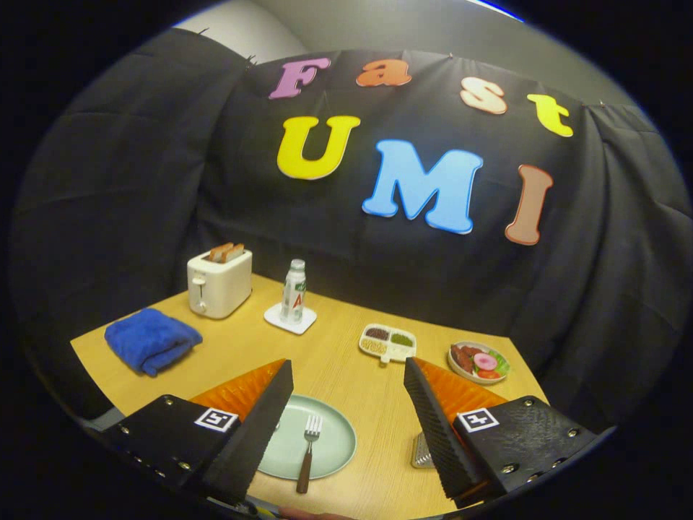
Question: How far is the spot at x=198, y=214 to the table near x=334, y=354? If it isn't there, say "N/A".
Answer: It's about 892 mm.

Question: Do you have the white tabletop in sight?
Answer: Nope

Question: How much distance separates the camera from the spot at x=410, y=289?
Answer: That's 722 mm.

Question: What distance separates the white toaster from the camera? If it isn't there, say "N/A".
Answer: 530 mm.

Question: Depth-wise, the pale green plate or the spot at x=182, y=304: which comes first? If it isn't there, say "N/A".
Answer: The pale green plate, by the look of it.

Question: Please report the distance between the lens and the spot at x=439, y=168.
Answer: Roughly 606 mm from the viewpoint.

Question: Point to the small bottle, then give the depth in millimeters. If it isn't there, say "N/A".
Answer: x=294, y=290, 584 mm

